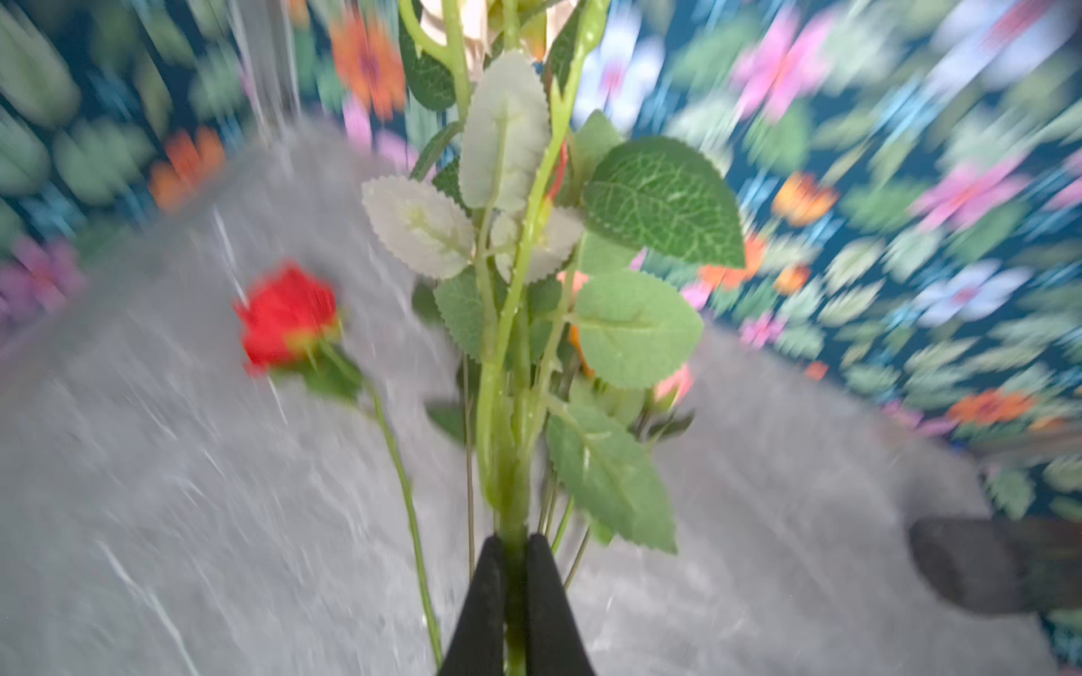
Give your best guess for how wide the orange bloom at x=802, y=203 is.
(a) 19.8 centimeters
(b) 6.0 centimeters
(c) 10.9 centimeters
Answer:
b
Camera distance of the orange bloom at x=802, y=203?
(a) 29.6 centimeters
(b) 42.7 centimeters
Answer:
b
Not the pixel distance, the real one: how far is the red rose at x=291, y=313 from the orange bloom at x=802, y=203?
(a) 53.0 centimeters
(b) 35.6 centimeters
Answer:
a
